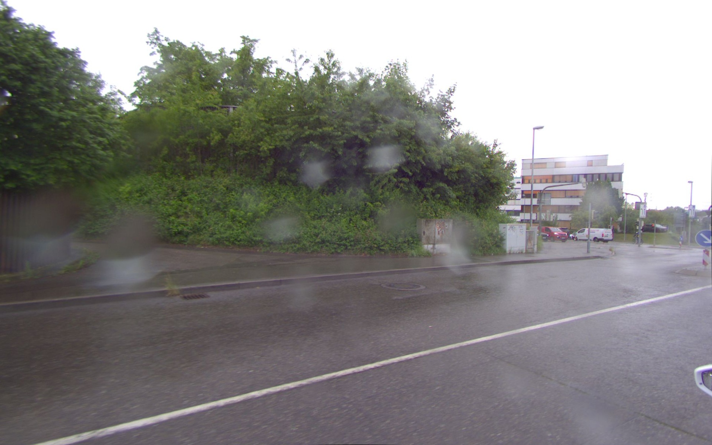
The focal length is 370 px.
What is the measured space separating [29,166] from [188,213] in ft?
21.6

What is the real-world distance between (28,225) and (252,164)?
10.5 meters

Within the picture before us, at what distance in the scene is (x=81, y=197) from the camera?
15.0 m

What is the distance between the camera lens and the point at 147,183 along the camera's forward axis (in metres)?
15.8

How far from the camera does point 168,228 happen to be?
13.9 metres

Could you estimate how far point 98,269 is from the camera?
8414 mm

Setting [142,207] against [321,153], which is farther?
[321,153]

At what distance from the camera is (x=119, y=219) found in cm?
1417

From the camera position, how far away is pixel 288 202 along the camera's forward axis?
50.5 feet

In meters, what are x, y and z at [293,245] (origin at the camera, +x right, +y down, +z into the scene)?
(-2.48, 0.73, 13.99)

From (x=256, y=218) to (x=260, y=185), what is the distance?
2561mm

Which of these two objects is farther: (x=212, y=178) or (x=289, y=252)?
(x=212, y=178)

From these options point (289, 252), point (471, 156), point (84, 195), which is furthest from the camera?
point (471, 156)

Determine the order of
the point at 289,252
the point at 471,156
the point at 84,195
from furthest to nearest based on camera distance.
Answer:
the point at 471,156
the point at 84,195
the point at 289,252

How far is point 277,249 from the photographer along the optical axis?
46.5 ft

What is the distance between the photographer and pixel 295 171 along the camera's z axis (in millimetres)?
17840

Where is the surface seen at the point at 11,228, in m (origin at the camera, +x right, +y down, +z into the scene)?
(-7.44, 0.06, 7.83)

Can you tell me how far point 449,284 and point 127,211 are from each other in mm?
12748

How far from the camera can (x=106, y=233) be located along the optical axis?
14.1 meters

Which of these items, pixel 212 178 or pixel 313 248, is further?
pixel 212 178

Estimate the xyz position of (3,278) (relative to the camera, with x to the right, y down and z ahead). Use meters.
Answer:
(-6.87, 1.00, 7.06)

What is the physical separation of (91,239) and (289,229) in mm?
6712

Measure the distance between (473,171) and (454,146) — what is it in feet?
6.08
